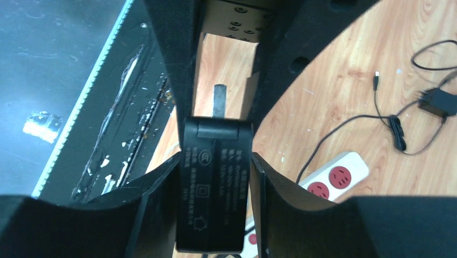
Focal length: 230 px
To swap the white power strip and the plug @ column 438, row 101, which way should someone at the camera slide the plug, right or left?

Left

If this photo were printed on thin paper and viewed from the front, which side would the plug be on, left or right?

Right

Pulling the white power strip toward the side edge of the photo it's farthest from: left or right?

Left

